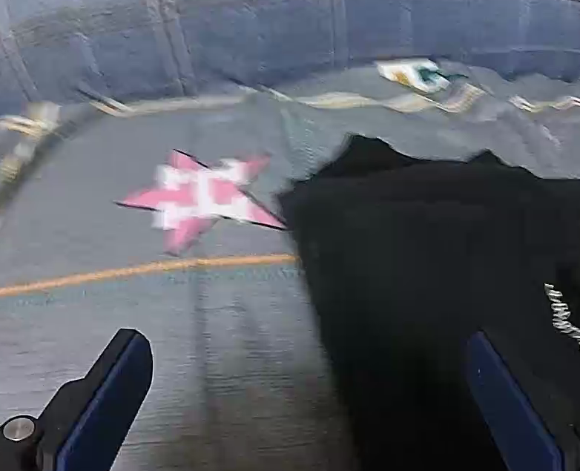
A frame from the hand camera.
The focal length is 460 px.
Give the depth of the bedspread seen at [180, 389] relative to the camera.
=> Approx. 19.7 centimeters
Which is at less depth: the spot at pixel [264, 292] or the pants seen at [441, 315]?
=> The pants seen at [441, 315]
Between the spot at pixel [213, 130] and the pants seen at [441, 315], how far is it?
=> Approx. 23.8 centimeters
